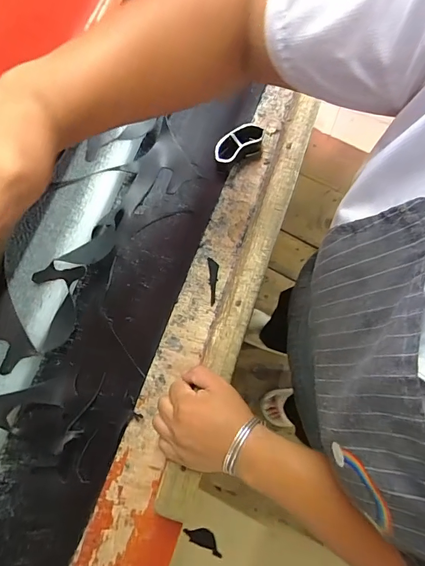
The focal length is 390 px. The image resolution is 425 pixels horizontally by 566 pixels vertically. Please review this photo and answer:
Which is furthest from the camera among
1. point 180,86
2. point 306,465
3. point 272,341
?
point 272,341

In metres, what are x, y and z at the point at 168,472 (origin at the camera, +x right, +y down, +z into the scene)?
(-0.049, 0.211, 0.431)

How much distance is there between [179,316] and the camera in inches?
19.89

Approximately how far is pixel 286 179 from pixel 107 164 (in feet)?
0.808

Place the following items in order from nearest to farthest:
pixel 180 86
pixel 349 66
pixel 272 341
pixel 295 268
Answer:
pixel 349 66 → pixel 180 86 → pixel 272 341 → pixel 295 268

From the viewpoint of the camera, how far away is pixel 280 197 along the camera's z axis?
1.649ft

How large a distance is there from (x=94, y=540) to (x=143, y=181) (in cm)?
46.0

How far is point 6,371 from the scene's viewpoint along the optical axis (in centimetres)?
47.0

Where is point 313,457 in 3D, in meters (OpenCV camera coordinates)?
(0.097, 0.169, 0.375)

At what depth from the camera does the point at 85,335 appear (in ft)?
1.692

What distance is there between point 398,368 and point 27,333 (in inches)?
16.74

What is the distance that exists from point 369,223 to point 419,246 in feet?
0.148

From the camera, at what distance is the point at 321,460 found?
0.373 metres

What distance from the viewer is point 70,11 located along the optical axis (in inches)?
18.60

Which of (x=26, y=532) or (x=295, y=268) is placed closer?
(x=26, y=532)

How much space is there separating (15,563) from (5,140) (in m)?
0.478

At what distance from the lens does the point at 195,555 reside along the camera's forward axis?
137.6 centimetres

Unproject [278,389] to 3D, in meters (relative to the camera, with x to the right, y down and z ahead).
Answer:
(0.224, 0.361, 1.315)

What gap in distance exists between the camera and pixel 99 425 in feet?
1.559

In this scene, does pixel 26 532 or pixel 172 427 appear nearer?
pixel 172 427

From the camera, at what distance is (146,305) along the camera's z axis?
0.521m

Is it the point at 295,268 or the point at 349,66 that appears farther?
the point at 295,268

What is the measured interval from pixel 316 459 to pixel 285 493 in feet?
0.148
